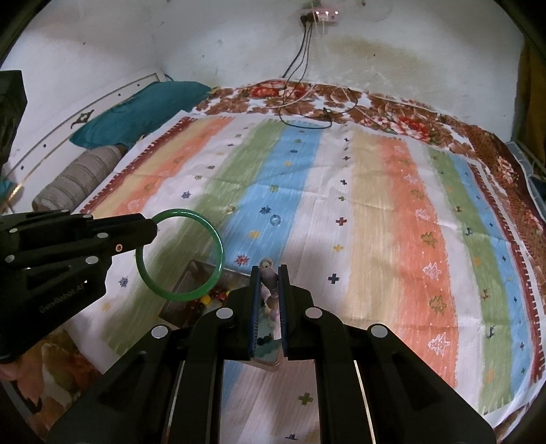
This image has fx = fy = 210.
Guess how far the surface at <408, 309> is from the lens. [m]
Around 0.243 m
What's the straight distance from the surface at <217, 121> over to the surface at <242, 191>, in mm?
Around 455 mm
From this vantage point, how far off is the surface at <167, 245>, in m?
Around 0.339 m
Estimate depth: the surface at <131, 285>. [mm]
Around 282 mm
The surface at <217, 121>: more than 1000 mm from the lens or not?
No
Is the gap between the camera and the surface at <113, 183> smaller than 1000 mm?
Yes
